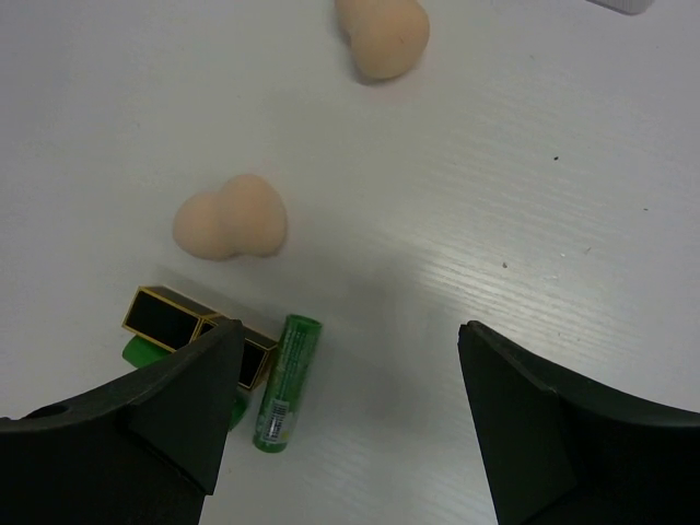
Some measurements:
the green tube at (288, 383) longest visible dimension: 6.8 cm
est. distance the gold-black tube at (181, 323) to the green tube at (288, 383): 6.0 cm
the green tube at (288, 383) grip opening: 1.7 cm
the gold-black tube at (181, 323) distance to camera: 20.9 cm
